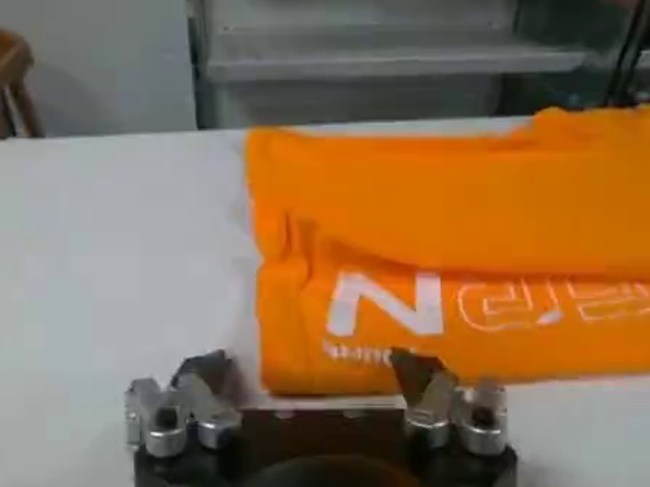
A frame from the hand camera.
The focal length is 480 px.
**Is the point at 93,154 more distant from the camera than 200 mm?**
Yes.

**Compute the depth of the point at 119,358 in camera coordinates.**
~228 mm.

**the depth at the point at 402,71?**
~1143 mm.

